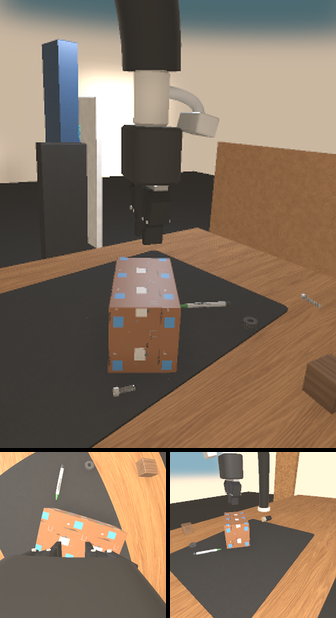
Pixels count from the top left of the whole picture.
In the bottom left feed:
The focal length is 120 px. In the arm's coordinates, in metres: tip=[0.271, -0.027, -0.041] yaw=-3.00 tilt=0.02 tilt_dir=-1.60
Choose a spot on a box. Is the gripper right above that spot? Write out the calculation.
Box: at (77, 533)
Where the gripper would land: (75, 540)
Gap right in the image: about 0.004 m
Gap up in the image: about 0.011 m
Image right, in the arm's axes = (cos(yaw), sin(yaw)) = (cos(-3.00), sin(-3.00)) = (-0.990, -0.141)
Image up, in the arm's axes = (-sin(yaw), cos(yaw)) = (0.141, -0.990)
Move = gap right * image right + gap up * image up = 0.004 * (-0.990, -0.141) + 0.011 * (0.141, -0.990) = (-0.002, -0.011) m
Target = tip + move = (0.271, -0.027) + (-0.002, -0.011) = (0.269, -0.038) m
Distance to move = sqrt((-0.002)^2 + (-0.011)^2) = 0.011 m
Lined up (within 0.02 m)? 0.011 < 0.02, so yes
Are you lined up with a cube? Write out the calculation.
Cube: at (146, 467)
Where the gripper would land: (75, 540)
Gap right in the image: about 0.162 m
Gap up in the image: about 0.158 m
Image right, in the arm's axes = (cos(yaw), sin(yaw)) = (cos(-3.00), sin(-3.00)) = (-0.990, -0.141)
Image up, in the arm's axes = (-sin(yaw), cos(yaw)) = (0.141, -0.990)
Move = gap right * image right + gap up * image up = 0.162 * (-0.990, -0.141) + 0.158 * (0.141, -0.990) = (-0.138, -0.179) m
Target = tip + move = (0.271, -0.027) + (-0.138, -0.179) = (0.133, -0.206) m
Distance to move = sqrt((-0.138)^2 + (-0.179)^2) = 0.226 m
Lined up (within 0.02 m)? 0.226 >= 0.02, so no
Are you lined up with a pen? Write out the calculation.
Pen: at (59, 481)
Where the gripper would land: (75, 540)
Gap right in the image: about -0.041 m
Gap up in the image: about 0.117 m
Image right, in the arm's axes = (cos(yaw), sin(yaw)) = (cos(-3.00), sin(-3.00)) = (-0.990, -0.141)
Image up, in the arm's axes = (-sin(yaw), cos(yaw)) = (0.141, -0.990)
Move = gap right * image right + gap up * image up = -0.041 * (-0.990, -0.141) + 0.117 * (0.141, -0.990) = (0.057, -0.110) m
Target = tip + move = (0.271, -0.027) + (0.057, -0.110) = (0.328, -0.137) m
Distance to move = sqrt(0.057^2 + (-0.110)^2) = 0.124 m
Lined up (within 0.02 m)? 0.124 >= 0.02, so no
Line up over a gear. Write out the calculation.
Gear: at (90, 463)
Where the gripper would land: (75, 540)
Gap right in the image: about 0.031 m
Gap up in the image: about 0.161 m
Image right, in the arm's axes = (cos(yaw), sin(yaw)) = (cos(-3.00), sin(-3.00)) = (-0.990, -0.141)
Image up, in the arm's axes = (-sin(yaw), cos(yaw)) = (0.141, -0.990)
Move = gap right * image right + gap up * image up = 0.031 * (-0.990, -0.141) + 0.161 * (0.141, -0.990) = (-0.008, -0.164) m
Target = tip + move = (0.271, -0.027) + (-0.008, -0.164) = (0.263, -0.191) m
Distance to move = sqrt((-0.008)^2 + (-0.164)^2) = 0.164 m
Lined up before moving (within 0.02 m)? 0.164 >= 0.02, so no
